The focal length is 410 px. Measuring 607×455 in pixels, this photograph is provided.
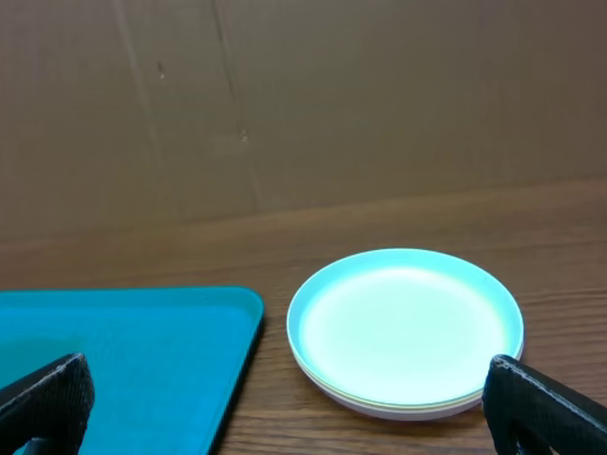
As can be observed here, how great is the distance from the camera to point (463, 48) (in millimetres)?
525

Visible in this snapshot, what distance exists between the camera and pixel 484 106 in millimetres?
552

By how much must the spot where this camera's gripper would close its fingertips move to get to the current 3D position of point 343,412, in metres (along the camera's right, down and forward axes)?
(0.033, 0.099, 0.201)

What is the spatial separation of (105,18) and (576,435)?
0.667m

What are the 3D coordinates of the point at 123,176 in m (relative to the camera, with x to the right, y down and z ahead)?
(-0.294, -0.083, 0.655)

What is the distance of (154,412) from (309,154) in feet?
1.326

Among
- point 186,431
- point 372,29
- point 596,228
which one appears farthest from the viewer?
point 372,29

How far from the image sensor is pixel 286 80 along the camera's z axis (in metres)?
0.565

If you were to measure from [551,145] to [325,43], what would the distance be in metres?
0.334

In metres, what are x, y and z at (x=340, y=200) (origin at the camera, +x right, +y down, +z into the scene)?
(0.056, -0.041, 0.631)

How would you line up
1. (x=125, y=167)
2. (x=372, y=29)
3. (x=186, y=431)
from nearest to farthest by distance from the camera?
(x=186, y=431) < (x=372, y=29) < (x=125, y=167)

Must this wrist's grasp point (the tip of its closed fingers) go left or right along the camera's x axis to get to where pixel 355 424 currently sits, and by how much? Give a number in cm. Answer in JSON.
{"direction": "right", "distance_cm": 4.1}

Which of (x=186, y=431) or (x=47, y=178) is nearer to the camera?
(x=186, y=431)

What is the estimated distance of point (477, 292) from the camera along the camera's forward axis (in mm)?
365

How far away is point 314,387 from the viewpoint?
1.050 feet

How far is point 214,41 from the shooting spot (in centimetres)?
55.3

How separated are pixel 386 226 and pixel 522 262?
16.7cm

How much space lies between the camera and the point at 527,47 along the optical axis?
1.694 feet

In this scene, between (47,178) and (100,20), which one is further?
(47,178)

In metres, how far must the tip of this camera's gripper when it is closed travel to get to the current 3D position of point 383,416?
0.211

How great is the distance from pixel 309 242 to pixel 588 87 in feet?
1.322

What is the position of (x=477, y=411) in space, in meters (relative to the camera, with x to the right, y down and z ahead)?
(0.117, 0.124, 0.280)

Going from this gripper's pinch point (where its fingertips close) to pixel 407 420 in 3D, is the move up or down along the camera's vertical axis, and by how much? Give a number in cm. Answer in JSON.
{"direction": "down", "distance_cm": 9.2}

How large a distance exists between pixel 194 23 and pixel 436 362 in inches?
20.05

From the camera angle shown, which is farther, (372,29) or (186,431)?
(372,29)

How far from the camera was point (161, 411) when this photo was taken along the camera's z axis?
0.318 meters

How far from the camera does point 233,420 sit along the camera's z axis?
0.303m
